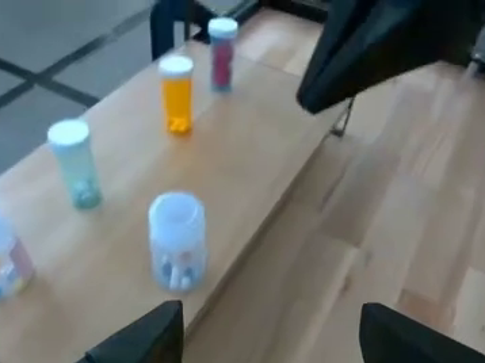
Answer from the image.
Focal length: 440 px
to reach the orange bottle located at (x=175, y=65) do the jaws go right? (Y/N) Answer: N.
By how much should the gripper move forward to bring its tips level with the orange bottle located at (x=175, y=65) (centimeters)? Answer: The orange bottle located at (x=175, y=65) is 27.3 cm ahead.
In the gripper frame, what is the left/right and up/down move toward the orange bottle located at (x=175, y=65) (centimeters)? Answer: The alignment correction needed for the orange bottle located at (x=175, y=65) in gripper coordinates is 6.2 cm left and 7.2 cm up.
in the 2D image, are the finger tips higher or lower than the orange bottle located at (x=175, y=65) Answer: In the 2D image, the finger tips appear lower than the orange bottle located at (x=175, y=65).
